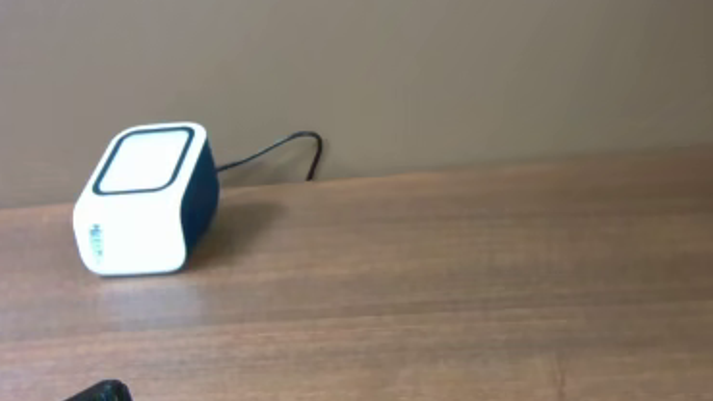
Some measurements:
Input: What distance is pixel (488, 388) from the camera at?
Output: ~35 cm.
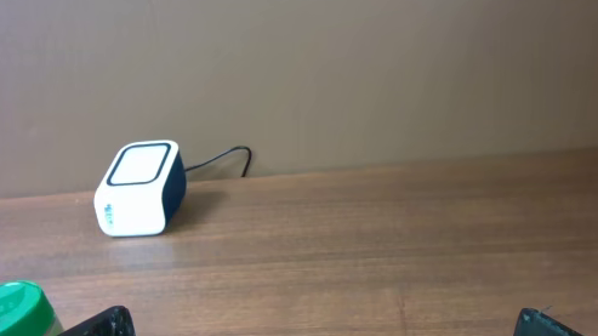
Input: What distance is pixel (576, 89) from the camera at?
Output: ~57 cm.
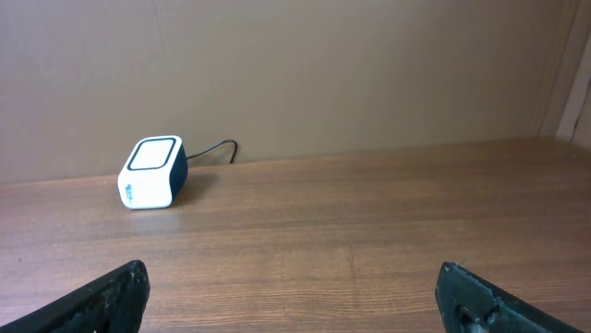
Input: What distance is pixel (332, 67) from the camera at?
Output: ~57 cm.
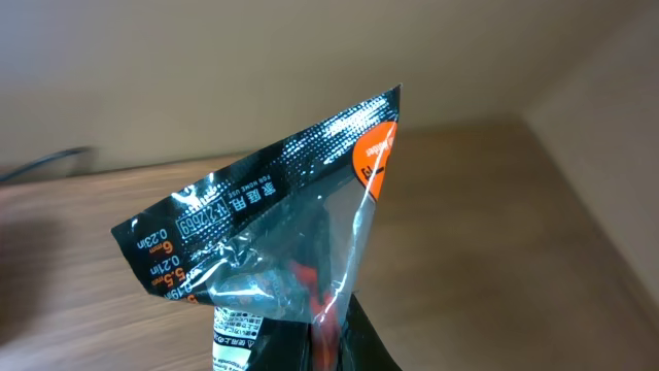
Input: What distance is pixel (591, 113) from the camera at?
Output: ~49 cm.
